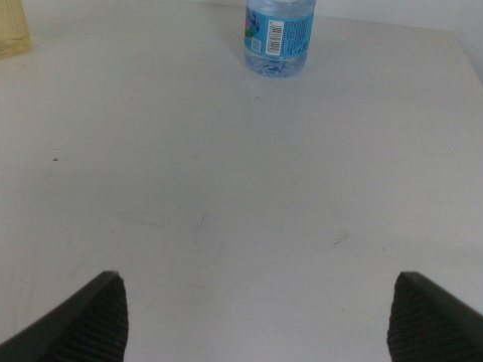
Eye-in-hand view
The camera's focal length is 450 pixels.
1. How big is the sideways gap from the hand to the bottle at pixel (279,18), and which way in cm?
3.1 cm to the right.
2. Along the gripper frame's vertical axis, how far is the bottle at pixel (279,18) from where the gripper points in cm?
6.5 cm up.
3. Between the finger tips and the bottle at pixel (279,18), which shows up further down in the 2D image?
The finger tips.
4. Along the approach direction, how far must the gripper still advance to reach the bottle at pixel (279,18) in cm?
35.8 cm.
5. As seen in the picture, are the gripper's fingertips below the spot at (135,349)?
No.
